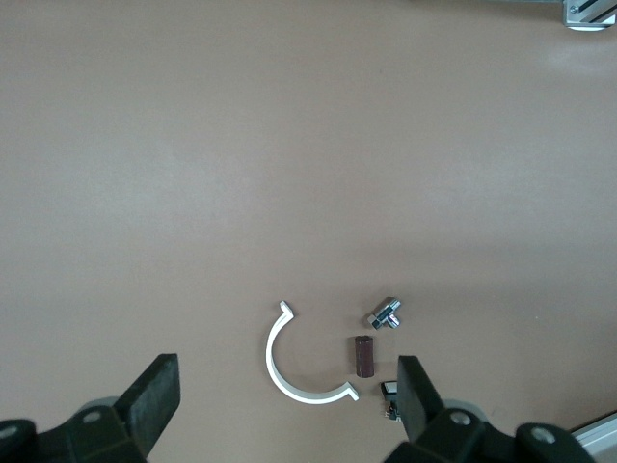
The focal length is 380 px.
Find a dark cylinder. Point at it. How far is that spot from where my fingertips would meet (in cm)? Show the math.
Where the fingertips would meet: pixel (288, 376), depth ≈ 16.4 cm
Dark cylinder: pixel (364, 368), depth ≈ 60.2 cm
Forward = object depth − fingertip depth = 60.2 − 16.4 = 43.8 cm
Right of the fingertips ≈ 9.6 cm
Down from the fingertips ≈ 15.3 cm
Total distance = √(forward² + right² + down²) = √(43.8² + 9.6² + 15.3²) = 47.4 cm
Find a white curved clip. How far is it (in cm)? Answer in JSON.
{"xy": [309, 397], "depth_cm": 60.7}
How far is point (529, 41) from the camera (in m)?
0.606
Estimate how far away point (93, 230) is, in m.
0.592
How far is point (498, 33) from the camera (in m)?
0.603
